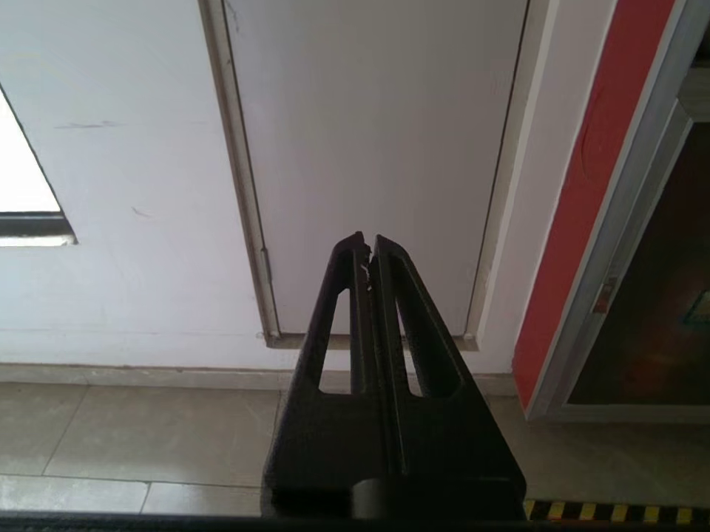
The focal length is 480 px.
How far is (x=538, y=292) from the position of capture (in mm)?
1104

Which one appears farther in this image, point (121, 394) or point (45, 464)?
point (121, 394)

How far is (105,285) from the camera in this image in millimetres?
1186

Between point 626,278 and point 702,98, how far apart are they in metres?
0.326

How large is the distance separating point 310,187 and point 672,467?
1.126 metres

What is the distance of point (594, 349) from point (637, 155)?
44.0 centimetres

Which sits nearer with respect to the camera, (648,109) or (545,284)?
(648,109)

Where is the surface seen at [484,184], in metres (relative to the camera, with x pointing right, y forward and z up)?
(0.265, 1.018, 0.169)

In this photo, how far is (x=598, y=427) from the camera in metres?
1.316

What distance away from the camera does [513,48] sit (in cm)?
84.7

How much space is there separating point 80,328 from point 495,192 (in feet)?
3.726

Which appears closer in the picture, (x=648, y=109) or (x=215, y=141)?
(x=648, y=109)

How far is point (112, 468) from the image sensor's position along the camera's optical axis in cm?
123.5

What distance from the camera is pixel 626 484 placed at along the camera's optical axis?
3.938ft

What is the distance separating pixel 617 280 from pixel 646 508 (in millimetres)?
642

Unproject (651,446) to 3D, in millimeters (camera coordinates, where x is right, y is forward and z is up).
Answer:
(758, 1272, -465)

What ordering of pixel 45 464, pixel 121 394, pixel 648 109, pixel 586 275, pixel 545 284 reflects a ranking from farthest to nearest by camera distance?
pixel 121 394 > pixel 45 464 > pixel 545 284 > pixel 586 275 > pixel 648 109

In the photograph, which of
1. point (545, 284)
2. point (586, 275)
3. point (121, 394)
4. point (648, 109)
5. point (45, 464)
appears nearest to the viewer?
point (648, 109)

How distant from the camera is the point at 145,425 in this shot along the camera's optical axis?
1.331m

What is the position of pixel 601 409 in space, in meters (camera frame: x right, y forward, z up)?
(0.569, 1.142, -0.333)

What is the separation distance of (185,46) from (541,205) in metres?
0.741

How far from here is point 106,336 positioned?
1313mm

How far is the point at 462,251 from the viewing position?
3.712ft
